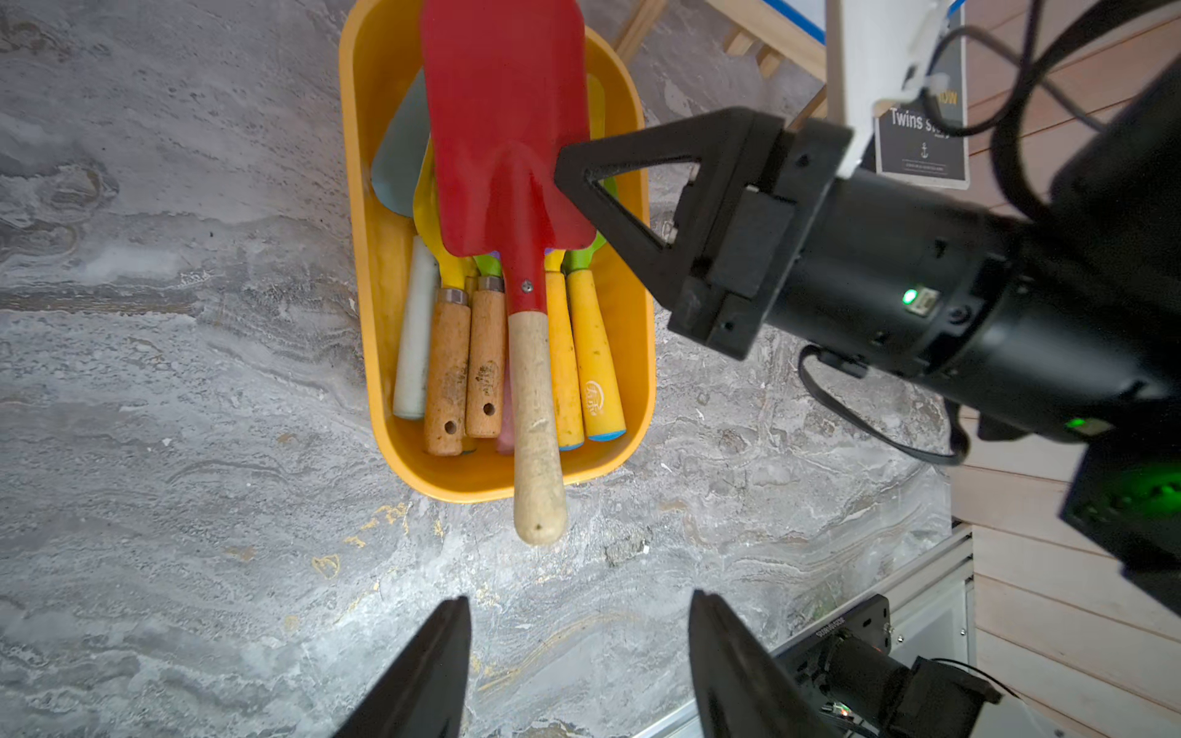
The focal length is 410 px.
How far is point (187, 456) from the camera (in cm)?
21.6
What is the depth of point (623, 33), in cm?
27.7
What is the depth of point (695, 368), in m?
0.360
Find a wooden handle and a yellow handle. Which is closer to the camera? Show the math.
Wooden handle: at (539, 498), depth ≈ 16.0 cm
Yellow handle: at (596, 367), depth ≈ 25.6 cm
Compare the depths: 16.0 < 25.6
Answer: wooden handle
